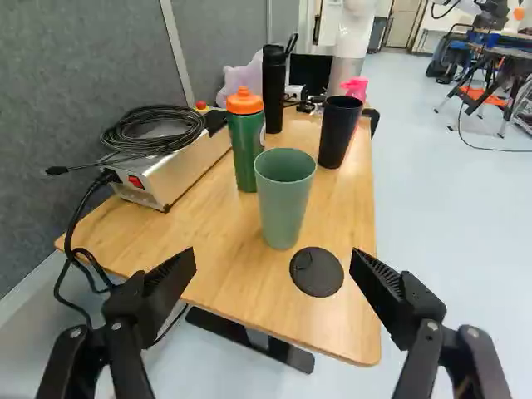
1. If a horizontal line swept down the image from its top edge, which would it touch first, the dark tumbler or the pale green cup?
the dark tumbler
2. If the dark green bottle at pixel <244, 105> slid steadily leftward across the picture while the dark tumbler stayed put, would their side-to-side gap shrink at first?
no
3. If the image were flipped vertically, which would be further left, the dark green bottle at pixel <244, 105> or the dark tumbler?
the dark green bottle
